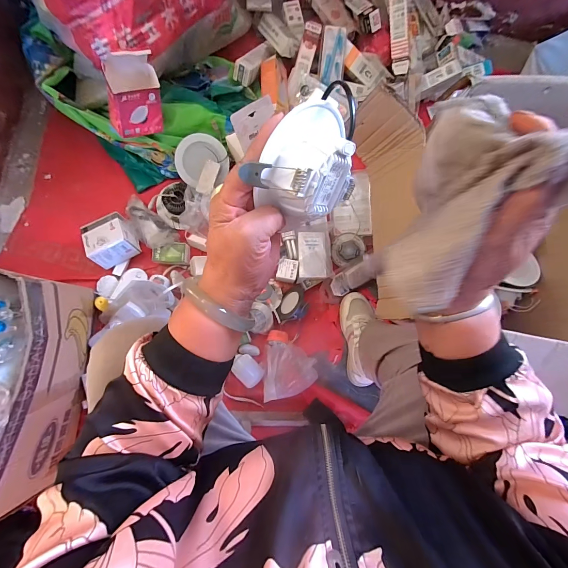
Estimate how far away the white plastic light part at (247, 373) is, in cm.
74.1
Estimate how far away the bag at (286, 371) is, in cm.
73.8
